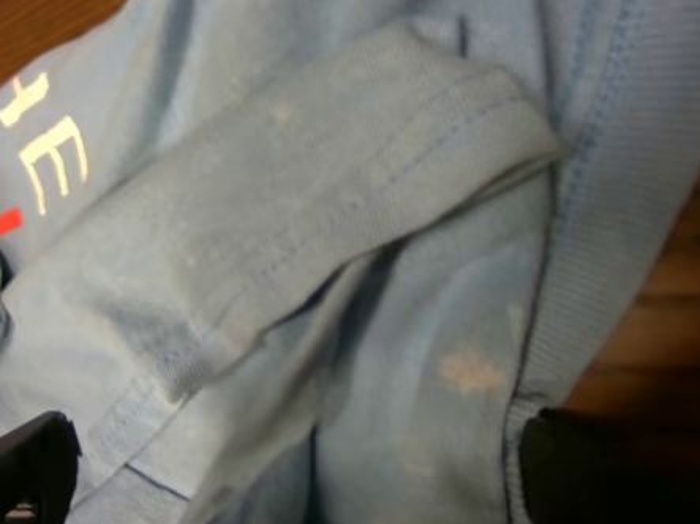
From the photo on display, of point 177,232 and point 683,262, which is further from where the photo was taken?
point 177,232

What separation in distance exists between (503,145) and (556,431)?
0.048m

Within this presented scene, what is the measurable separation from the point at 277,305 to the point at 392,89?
4.4cm

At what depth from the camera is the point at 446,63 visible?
8.0 centimetres

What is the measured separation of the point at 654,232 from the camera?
3.56 inches

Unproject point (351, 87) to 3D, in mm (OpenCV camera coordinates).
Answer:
(0, -30, 87)

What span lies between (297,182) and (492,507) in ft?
0.235

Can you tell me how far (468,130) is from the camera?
77 mm

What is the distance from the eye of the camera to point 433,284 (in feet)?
0.322

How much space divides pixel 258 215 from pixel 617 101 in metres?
0.064

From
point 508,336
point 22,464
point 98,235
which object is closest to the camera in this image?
point 22,464

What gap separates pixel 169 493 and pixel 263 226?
0.086 meters

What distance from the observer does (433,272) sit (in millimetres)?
97

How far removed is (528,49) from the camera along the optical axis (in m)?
0.083

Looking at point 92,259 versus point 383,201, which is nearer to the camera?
point 383,201

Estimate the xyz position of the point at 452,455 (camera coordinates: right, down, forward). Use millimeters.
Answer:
(20, 38, 102)

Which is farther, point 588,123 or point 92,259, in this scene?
point 92,259

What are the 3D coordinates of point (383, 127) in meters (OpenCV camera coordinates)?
(0.005, -0.022, 0.084)

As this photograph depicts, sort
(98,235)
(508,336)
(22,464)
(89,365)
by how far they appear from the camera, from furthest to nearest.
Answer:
(89,365), (98,235), (508,336), (22,464)

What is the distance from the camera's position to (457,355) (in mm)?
99

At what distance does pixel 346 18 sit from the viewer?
91 millimetres

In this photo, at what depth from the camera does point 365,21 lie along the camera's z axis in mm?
89
